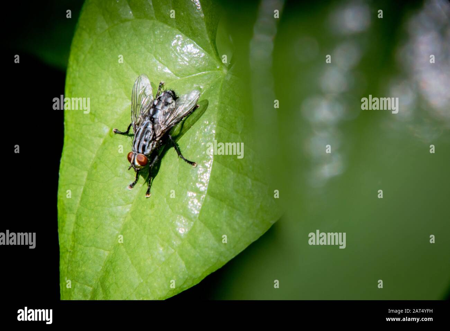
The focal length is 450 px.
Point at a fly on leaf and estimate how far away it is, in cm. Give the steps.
Position in the image: (154, 123)
Endpoints: (130, 189), (163, 82)
Span in the image = √((163 - 130)² + (189 - 82)²) = 112 px
Real span ≈ 1.4 cm
Distance = focal length × real span / span in the image = 450 × 1.4 / 112 = 5.6 cm
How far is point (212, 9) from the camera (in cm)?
4.7
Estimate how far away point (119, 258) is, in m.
0.05
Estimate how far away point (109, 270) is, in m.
0.05
